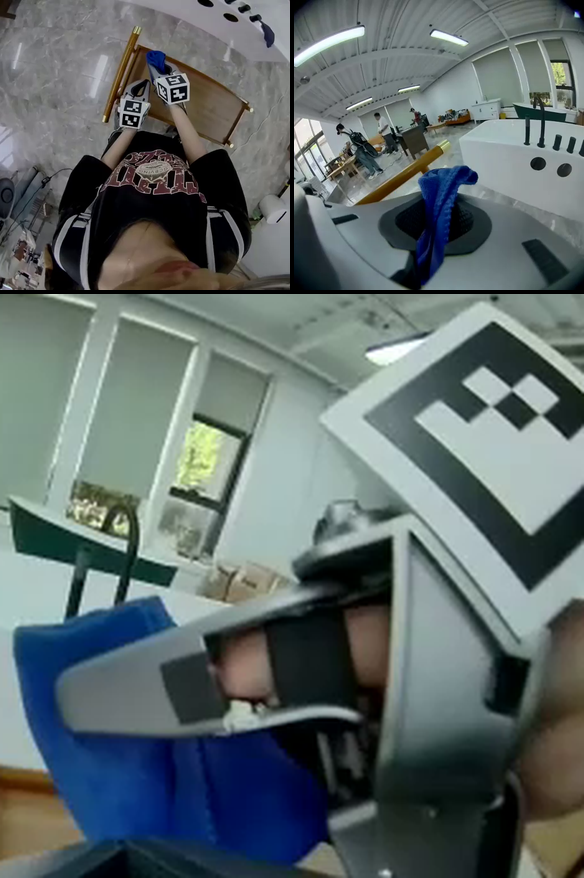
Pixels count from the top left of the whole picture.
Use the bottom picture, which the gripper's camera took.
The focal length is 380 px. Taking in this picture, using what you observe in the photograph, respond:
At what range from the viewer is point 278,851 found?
12.5cm

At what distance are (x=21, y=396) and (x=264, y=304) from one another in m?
2.308

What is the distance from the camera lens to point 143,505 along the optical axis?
145.76 inches

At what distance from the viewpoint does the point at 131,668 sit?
113 millimetres

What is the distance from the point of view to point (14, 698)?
620 mm

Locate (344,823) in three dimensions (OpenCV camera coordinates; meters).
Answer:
(0.022, 0.075, 0.118)

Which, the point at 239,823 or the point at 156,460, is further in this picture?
the point at 156,460

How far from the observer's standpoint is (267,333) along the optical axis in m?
3.567

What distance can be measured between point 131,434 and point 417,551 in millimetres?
3917

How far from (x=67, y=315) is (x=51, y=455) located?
132.5 centimetres

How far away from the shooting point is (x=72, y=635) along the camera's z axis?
126 millimetres

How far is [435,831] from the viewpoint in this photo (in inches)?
4.48

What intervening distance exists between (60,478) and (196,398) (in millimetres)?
1545

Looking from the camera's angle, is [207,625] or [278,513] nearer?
[207,625]

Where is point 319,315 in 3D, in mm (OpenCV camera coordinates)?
(389, -2312, 3246)

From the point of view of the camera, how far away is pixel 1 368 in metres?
2.576

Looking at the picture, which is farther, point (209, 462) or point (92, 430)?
point (209, 462)
